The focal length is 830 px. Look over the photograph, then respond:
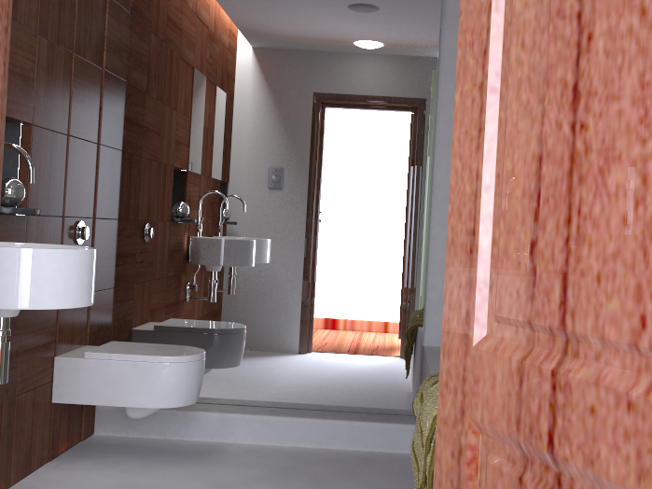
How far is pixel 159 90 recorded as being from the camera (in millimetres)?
3874

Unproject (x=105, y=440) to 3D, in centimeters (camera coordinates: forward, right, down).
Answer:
(367, -95, 84)

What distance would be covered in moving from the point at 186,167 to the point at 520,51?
303cm

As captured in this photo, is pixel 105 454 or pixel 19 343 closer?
pixel 19 343

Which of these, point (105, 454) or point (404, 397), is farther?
point (404, 397)

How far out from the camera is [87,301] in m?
2.45

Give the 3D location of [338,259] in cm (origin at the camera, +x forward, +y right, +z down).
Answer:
(382, 6, 7)

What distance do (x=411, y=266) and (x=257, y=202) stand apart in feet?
2.52

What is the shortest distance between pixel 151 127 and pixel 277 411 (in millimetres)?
1427

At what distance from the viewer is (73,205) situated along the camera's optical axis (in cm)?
337

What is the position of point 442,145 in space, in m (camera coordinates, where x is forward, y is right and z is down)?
(3.79, 0.54, -0.46)

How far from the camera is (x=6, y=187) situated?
9.05 feet

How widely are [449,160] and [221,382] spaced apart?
4.81 ft

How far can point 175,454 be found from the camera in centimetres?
349

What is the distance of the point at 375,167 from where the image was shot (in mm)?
3797

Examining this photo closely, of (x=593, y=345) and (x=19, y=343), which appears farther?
(x=19, y=343)

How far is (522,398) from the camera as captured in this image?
93cm

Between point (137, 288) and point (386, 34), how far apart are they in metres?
1.65

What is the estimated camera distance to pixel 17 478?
3.04 m

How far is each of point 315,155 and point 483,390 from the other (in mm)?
2879

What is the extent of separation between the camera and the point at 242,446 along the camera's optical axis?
144 inches

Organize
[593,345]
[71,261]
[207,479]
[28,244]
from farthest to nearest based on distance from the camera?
[207,479], [28,244], [71,261], [593,345]

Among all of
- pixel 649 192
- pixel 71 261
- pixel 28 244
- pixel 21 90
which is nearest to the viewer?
pixel 649 192
